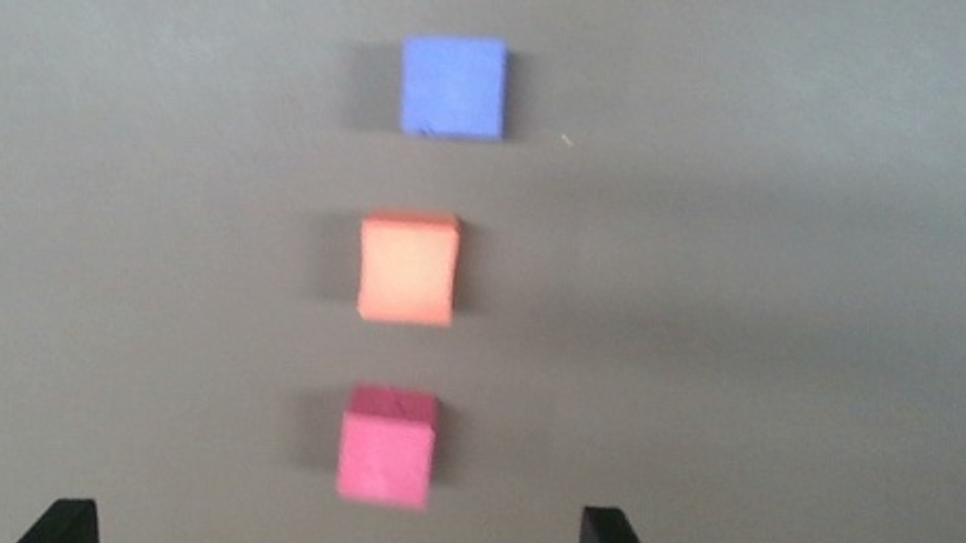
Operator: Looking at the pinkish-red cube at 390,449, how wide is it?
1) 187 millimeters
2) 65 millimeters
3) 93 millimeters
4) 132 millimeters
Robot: 2
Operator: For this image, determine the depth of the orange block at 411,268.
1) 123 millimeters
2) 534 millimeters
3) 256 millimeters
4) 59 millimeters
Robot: 2
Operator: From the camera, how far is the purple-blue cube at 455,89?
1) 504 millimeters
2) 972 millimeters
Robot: 1
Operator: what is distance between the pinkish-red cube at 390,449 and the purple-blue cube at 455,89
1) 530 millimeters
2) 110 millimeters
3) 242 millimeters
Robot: 3
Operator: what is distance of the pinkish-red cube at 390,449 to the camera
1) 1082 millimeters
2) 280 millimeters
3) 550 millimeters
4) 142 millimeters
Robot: 3
